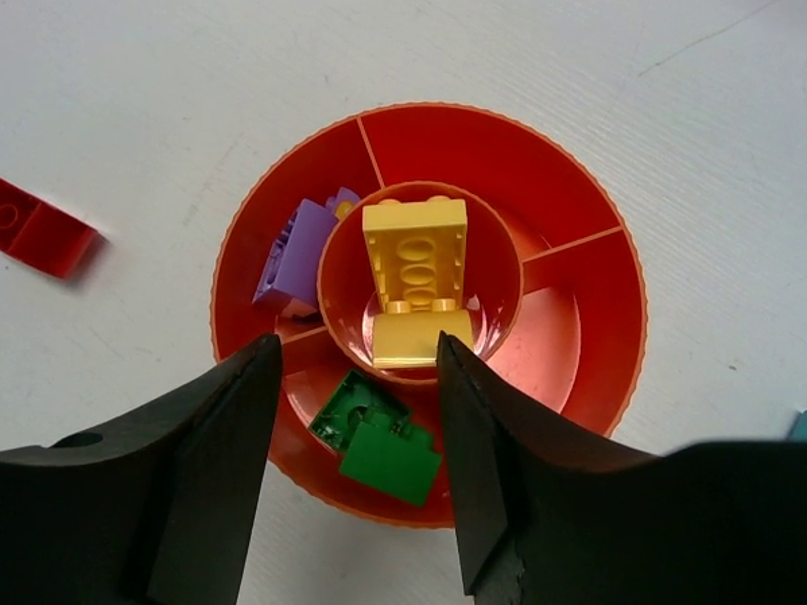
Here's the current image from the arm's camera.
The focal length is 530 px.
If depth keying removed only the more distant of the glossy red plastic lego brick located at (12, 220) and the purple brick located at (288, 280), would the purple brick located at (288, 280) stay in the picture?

yes

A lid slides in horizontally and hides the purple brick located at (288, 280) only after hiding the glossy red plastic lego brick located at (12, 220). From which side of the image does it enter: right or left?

left

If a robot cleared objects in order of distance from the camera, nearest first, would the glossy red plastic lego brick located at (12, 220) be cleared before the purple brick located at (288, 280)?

no

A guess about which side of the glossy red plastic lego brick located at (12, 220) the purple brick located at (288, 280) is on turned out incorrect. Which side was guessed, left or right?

left

